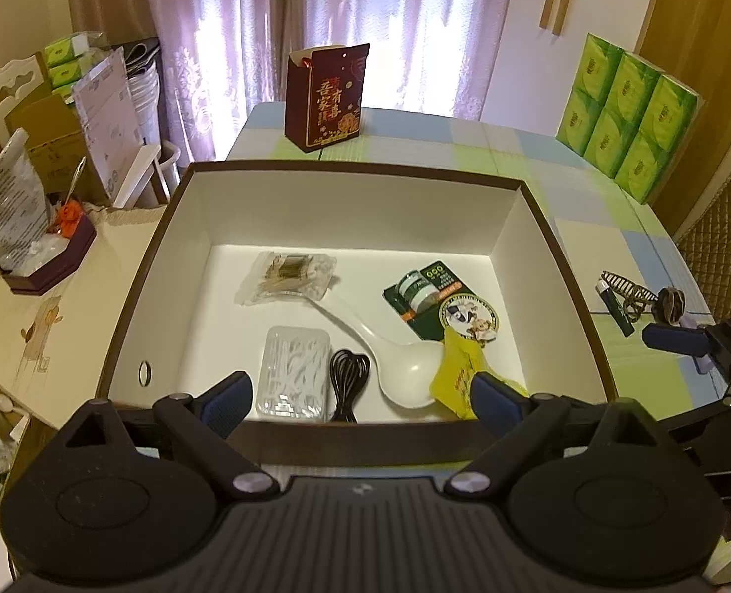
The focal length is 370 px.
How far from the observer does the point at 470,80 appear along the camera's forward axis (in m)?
1.336

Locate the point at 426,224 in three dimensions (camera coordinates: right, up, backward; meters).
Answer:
(0.067, 0.079, -0.399)

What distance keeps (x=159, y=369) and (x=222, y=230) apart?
18.2cm

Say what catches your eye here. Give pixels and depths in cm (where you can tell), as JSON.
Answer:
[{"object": "coiled black cable", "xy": [349, 373]}, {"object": "shiny yellow pouch", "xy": [456, 373], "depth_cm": 29.9}, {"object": "dark green card", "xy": [444, 303], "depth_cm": 39.3}, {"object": "glossy white plastic spoon", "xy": [399, 363], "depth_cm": 33.2}]

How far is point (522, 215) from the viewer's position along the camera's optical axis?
1.177 feet

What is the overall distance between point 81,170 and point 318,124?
0.747 m

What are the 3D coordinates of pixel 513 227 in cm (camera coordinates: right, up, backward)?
(16.2, 7.4, -37.9)

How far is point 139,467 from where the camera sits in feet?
0.185

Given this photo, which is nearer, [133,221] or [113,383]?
[113,383]

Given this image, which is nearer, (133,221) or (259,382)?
(259,382)

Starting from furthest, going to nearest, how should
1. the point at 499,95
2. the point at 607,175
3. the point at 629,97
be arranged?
the point at 499,95 → the point at 607,175 → the point at 629,97

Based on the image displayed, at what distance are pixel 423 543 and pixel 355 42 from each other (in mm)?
1616

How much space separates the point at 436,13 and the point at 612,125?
0.965 m

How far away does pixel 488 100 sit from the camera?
53.11 inches

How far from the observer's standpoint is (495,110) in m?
1.303

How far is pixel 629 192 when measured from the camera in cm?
59.6

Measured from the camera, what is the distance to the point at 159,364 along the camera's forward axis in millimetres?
268

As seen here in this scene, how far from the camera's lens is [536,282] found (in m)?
0.333
